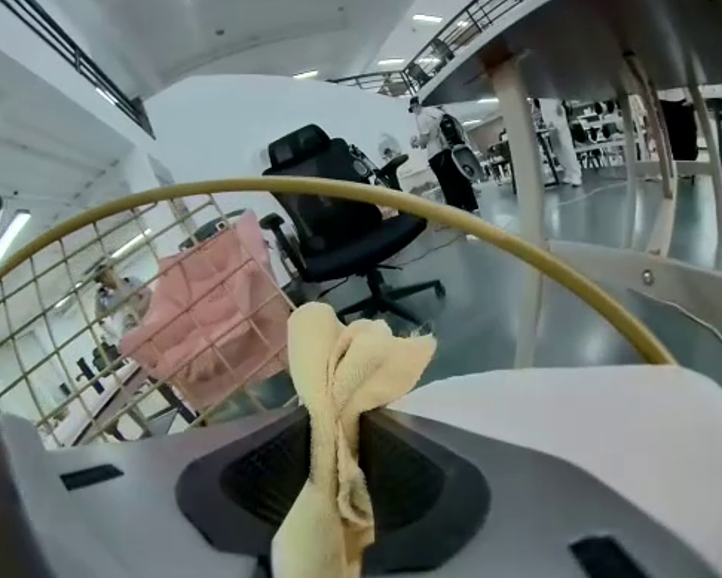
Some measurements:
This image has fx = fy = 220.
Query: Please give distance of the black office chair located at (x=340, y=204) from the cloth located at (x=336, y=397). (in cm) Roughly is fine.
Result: roughly 118 cm
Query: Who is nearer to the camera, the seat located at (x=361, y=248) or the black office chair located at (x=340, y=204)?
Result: the seat
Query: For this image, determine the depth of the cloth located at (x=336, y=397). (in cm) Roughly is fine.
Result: roughly 10 cm
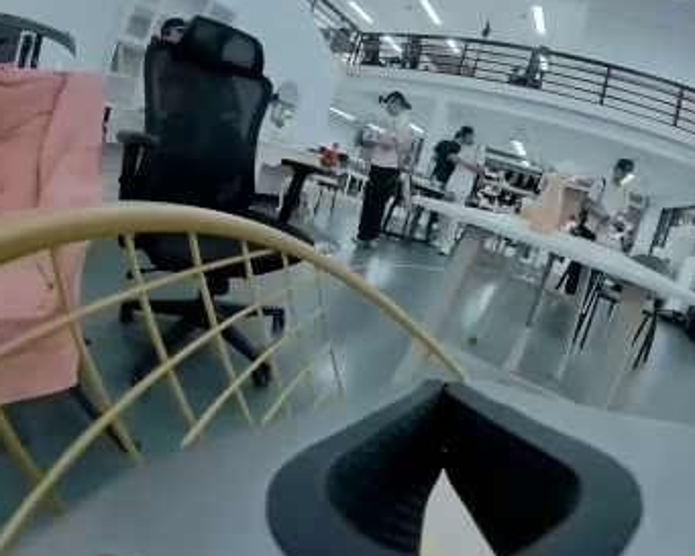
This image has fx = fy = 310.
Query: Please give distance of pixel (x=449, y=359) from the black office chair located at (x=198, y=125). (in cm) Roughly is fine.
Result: roughly 115 cm
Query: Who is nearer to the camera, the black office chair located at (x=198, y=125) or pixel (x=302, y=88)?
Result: the black office chair located at (x=198, y=125)
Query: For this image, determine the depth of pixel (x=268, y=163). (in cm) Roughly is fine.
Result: roughly 343 cm
